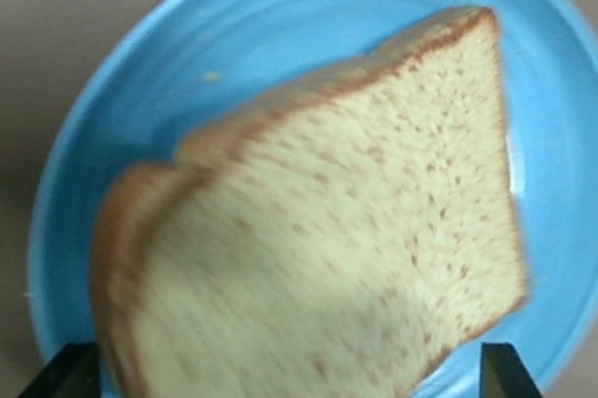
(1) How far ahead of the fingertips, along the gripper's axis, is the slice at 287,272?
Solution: 1.2 cm.
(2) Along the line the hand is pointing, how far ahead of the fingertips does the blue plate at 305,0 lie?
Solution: 3.7 cm.
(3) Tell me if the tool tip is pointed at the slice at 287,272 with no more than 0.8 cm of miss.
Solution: No.
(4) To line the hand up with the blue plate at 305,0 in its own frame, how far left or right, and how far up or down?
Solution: Right 0.2 cm and up 9.2 cm.
